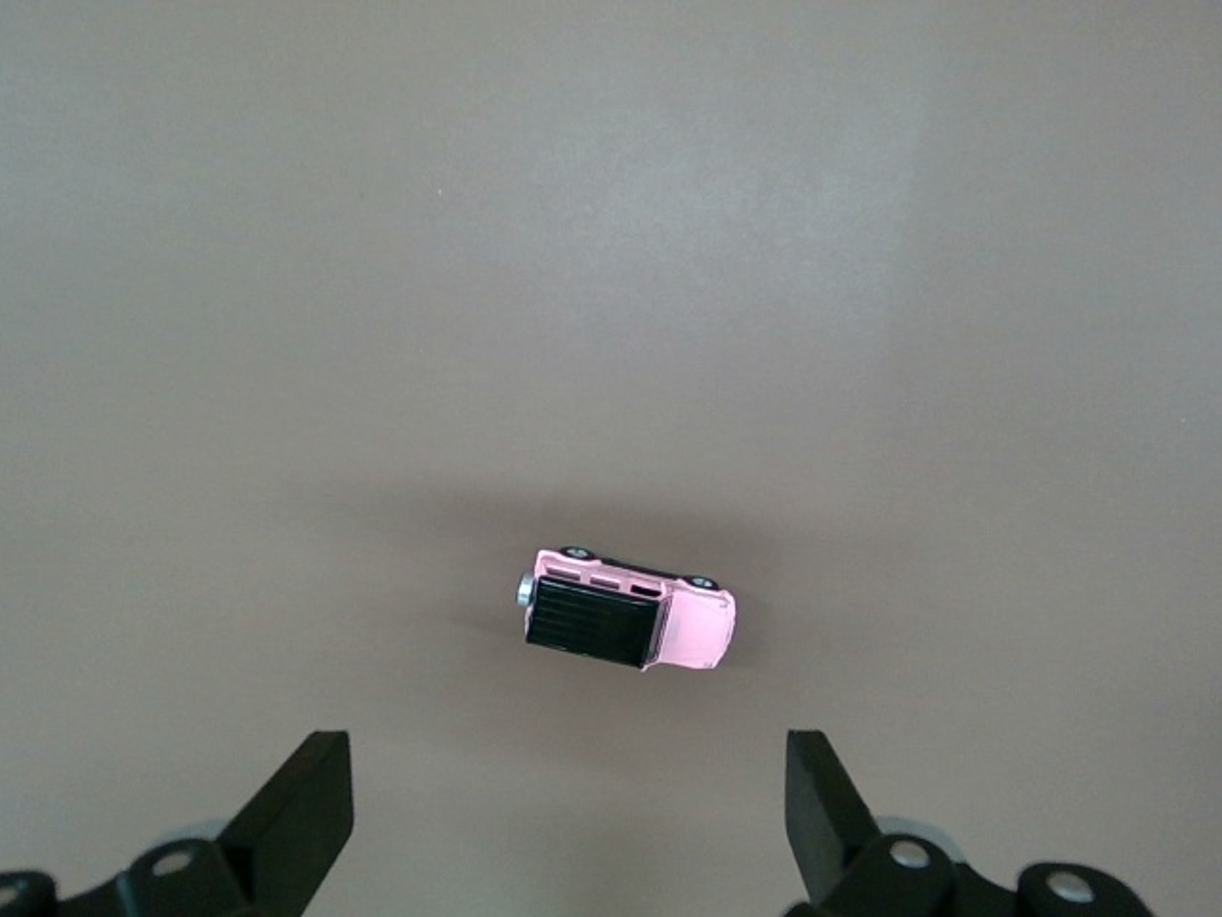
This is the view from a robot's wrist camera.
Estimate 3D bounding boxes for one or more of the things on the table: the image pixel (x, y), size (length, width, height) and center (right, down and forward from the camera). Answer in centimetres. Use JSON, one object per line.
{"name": "pink toy car", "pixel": [575, 600], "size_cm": [12.6, 5.2, 5.1], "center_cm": [0.9, 8.8, 44.1]}

